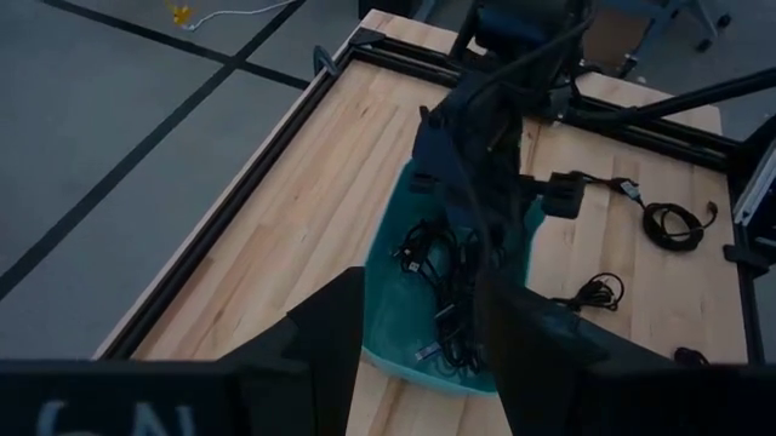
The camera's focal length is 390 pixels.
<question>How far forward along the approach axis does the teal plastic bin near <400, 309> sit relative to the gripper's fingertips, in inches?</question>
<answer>Approximately 14.0 inches.</answer>
